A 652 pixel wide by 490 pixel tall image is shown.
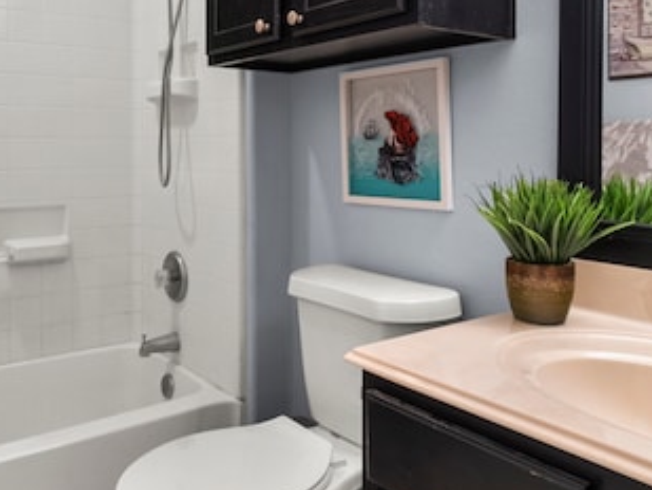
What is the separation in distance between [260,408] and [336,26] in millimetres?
1272

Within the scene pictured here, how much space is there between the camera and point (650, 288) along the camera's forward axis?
1193mm

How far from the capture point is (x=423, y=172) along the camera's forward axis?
155cm

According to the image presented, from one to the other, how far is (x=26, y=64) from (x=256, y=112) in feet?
3.39

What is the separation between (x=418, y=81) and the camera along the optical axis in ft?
4.96

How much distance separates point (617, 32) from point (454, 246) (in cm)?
57

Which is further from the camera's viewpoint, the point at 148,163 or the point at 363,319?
the point at 148,163

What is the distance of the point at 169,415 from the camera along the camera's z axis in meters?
1.91

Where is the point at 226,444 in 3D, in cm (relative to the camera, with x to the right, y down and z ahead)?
(-25, 47, 156)

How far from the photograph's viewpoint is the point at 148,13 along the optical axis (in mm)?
2341

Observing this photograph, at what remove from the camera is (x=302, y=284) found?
1.59m

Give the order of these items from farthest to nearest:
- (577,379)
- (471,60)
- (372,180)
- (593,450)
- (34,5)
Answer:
(34,5)
(372,180)
(471,60)
(577,379)
(593,450)

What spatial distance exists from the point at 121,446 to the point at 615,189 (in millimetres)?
1451

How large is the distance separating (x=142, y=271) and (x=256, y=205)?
89cm

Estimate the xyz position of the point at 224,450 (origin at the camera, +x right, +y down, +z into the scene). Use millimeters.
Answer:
(-255, 478, 1532)

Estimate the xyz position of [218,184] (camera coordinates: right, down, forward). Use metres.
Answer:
(-0.37, -0.21, 2.02)

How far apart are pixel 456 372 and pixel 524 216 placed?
36cm

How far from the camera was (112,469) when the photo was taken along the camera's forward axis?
181 cm

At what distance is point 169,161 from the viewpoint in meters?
2.27

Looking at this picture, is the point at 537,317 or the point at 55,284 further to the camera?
the point at 55,284

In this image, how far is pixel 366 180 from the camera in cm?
170

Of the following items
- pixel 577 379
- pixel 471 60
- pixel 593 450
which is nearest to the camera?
pixel 593 450
